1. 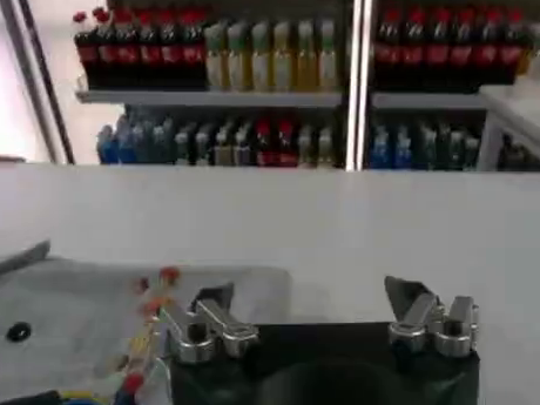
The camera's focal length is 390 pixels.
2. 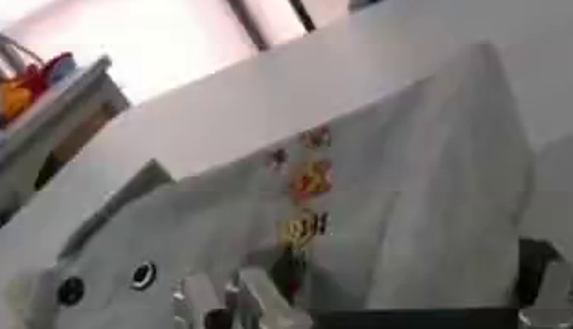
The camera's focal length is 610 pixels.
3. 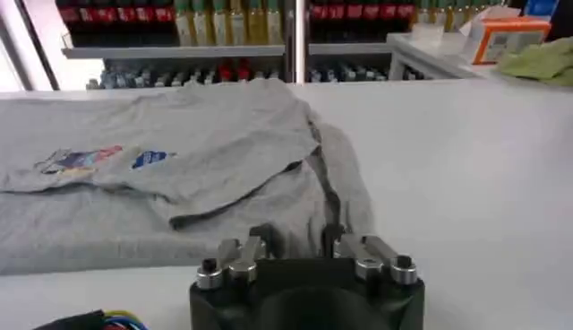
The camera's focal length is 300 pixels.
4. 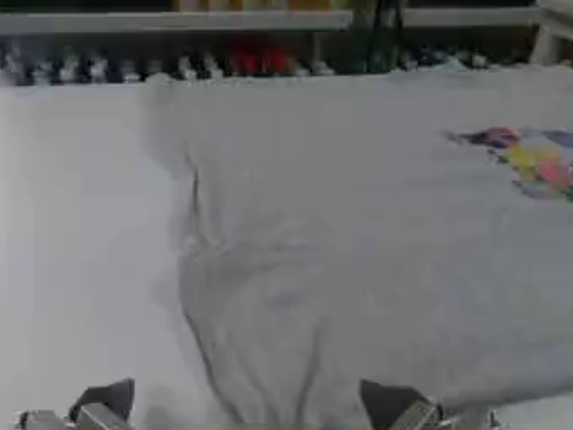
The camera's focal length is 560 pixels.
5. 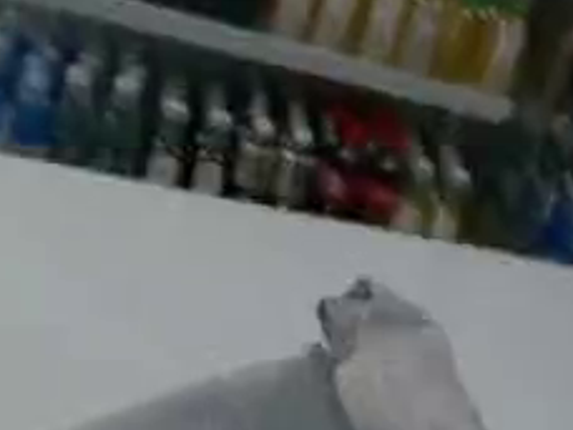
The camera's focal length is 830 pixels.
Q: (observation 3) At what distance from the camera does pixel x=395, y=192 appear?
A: 0.278 m, roughly.
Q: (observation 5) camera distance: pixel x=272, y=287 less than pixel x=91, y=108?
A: Yes.
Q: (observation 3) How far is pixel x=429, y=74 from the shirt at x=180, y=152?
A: Around 0.785 m.
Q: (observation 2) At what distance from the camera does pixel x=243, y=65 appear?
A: I'd estimate 0.566 m.
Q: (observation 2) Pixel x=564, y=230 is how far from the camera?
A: The depth is 0.201 m.
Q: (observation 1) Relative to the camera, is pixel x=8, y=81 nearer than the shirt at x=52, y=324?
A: No.
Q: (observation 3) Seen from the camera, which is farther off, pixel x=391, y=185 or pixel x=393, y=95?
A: Pixel x=393, y=95 sits farther back.
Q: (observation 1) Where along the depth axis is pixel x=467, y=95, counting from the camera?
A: Approximately 1.115 m.
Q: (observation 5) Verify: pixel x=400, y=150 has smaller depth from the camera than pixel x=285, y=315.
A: No.
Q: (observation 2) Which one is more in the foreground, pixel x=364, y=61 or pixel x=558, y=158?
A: Closer: pixel x=558, y=158
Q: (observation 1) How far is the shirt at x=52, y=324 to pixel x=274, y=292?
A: Estimated: 0.170 m.
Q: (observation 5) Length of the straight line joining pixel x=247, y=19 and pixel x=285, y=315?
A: Somewhere around 0.914 m.
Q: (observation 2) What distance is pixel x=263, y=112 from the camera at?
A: Around 0.445 m.
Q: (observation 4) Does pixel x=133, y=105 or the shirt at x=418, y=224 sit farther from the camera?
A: It's pixel x=133, y=105.
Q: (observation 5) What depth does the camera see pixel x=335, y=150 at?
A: 1.408 m, roughly.
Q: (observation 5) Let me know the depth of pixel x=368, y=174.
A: The depth is 1.438 m.
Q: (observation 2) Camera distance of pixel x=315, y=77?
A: The depth is 0.443 m.
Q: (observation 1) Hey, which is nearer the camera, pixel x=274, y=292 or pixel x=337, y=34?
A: That would be pixel x=274, y=292.
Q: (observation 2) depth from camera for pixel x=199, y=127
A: The depth is 0.500 m.
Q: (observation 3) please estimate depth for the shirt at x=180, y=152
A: Close to 0.324 m.
